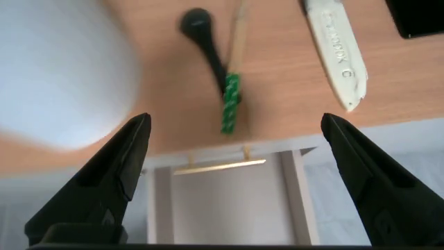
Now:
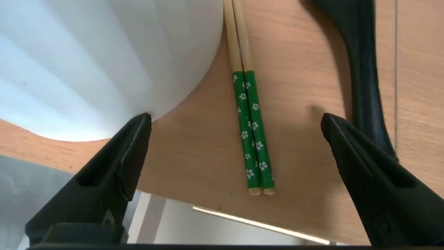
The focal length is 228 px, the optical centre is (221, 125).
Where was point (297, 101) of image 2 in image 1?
[193, 87]
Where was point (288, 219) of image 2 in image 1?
[204, 147]
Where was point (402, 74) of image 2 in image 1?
[246, 50]
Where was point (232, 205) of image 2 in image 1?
[174, 152]
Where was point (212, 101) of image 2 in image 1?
[147, 105]
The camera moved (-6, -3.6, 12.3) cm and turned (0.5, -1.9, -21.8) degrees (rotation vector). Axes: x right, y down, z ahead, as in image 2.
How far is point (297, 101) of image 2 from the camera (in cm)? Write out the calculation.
In image 1: (193, 87)
Lens distortion: small
Corrected for the turn = (193, 87) rotated by (-0.5, 1.9, 21.8) degrees = (216, 83)
Shift in x = 216 - 297 = -81 px
Pixels from centre = 216 - 221 = -5 px
Depth = (focal length * move right - pixels from centre * move ahead) / shift = (228 * (-6) - (-5) * 12.3) / (-81) = (-1368 - (-61.5)) / (-81) = -1306.5 / (-81) = 16.1 cm
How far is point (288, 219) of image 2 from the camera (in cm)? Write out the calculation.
In image 1: (204, 147)
Lens distortion: small
Corrected for the turn = (204, 147) rotated by (-0.5, 1.9, 21.8) degrees = (204, 142)
Shift in x = 204 - 288 = -84 px
Pixels from centre = 204 - 221 = -17 px
Depth = (focal length * move right - pixels from centre * move ahead) / shift = (228 * (-6) - (-17) * 12.3) / (-84) = (-1368 - (-209.1)) / (-84) = -1158.9 / (-84) = 13.8 cm
